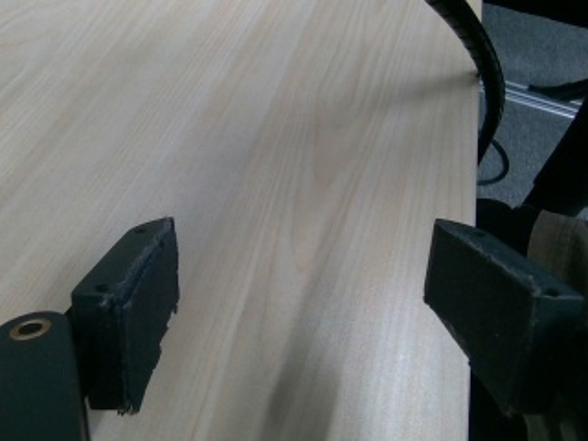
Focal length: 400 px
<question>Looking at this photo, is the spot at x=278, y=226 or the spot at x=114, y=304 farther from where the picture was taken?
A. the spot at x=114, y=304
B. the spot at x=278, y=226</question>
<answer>B. the spot at x=278, y=226</answer>
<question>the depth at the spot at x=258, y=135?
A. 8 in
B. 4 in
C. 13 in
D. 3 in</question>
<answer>A. 8 in</answer>
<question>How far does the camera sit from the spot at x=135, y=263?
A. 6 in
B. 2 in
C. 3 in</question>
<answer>C. 3 in</answer>
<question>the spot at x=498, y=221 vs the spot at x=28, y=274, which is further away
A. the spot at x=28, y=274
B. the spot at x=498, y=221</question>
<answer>B. the spot at x=498, y=221</answer>
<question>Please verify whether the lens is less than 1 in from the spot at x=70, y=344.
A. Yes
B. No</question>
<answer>B. No</answer>
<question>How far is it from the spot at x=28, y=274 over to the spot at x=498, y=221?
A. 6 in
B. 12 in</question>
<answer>B. 12 in</answer>
